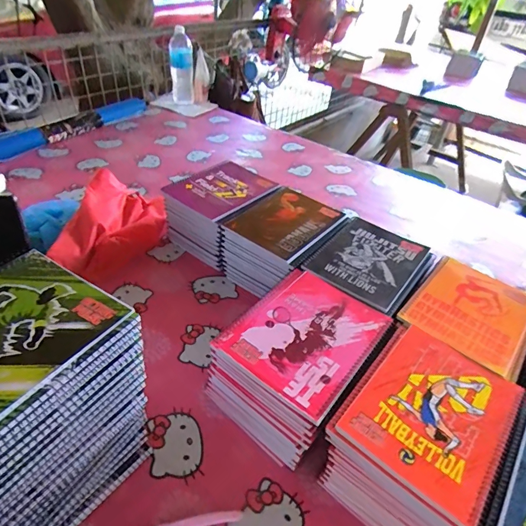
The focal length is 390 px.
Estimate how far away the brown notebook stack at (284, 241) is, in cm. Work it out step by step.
Opposite edges: (226, 276), (311, 198)
True size: about 22.2 cm
Size in pixels = sqrt((311 - 226)^2 + (276 - 198)^2) = 115 px
Depth = focal length * true size / size in pixels = 390 * 22.2 / 115 = 75.3 cm
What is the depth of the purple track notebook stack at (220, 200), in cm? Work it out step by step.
Opposite edges: (238, 164), (180, 247)
True size: about 21.6 cm
Size in pixels = sqrt((238 - 180)^2 + (247 - 164)^2) = 101 px
Depth = focal length * true size / size in pixels = 390 * 21.6 / 101 = 83.4 cm
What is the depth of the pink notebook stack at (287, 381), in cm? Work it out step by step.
Opposite edges: (333, 286), (239, 426)
True size: about 24.0 cm
Size in pixels = sqrt((333 - 239)^2 + (426 - 286)^2) = 169 px
Depth = focal length * true size / size in pixels = 390 * 24.0 / 169 = 55.4 cm
